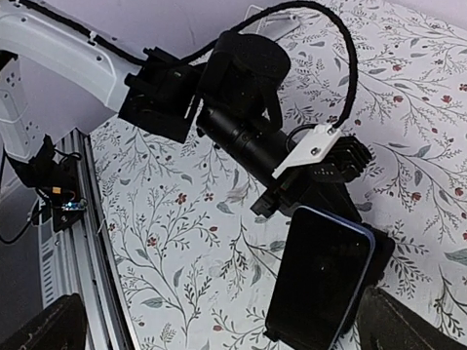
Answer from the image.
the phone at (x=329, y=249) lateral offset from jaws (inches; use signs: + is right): 3.3
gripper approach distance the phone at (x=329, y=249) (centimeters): 11.6
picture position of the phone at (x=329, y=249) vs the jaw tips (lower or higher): higher
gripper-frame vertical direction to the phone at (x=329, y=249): down
